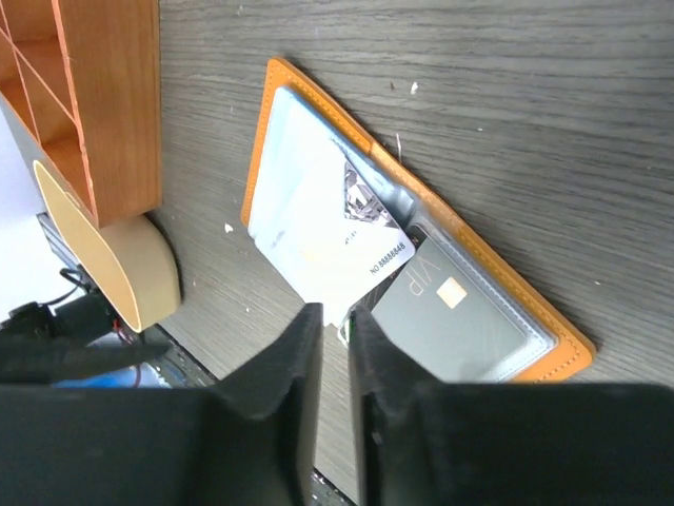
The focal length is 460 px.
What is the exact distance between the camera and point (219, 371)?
0.423 metres

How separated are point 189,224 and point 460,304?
0.230m

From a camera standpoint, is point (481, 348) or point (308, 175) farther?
point (308, 175)

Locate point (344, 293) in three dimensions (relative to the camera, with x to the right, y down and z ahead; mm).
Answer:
(4, 18, 205)

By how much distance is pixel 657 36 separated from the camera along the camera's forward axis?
0.097m

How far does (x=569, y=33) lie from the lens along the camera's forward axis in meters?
0.109

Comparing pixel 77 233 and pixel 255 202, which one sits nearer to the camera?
pixel 255 202

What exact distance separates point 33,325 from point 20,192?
13.16 inches

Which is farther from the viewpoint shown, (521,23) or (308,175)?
(308,175)

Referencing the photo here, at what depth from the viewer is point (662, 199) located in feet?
0.356

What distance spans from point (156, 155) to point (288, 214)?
0.148 metres

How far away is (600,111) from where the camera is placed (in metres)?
0.110

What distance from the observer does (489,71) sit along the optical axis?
12.7cm

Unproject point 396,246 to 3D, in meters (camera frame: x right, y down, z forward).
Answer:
(0.022, -0.002, 0.167)

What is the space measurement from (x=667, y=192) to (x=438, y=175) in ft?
0.215

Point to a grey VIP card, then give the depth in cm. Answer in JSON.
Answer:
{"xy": [449, 316], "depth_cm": 16.3}

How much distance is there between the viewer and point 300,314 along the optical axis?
0.430ft

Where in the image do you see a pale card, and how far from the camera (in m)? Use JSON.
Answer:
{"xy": [317, 227], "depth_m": 0.199}

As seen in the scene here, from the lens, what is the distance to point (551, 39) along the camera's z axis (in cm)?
11.2
